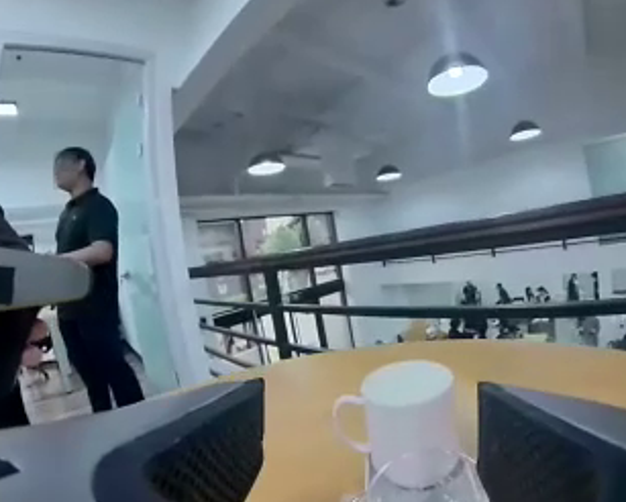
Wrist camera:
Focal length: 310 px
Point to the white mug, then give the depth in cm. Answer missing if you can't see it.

column 406, row 413, 21 cm

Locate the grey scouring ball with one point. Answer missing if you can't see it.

missing

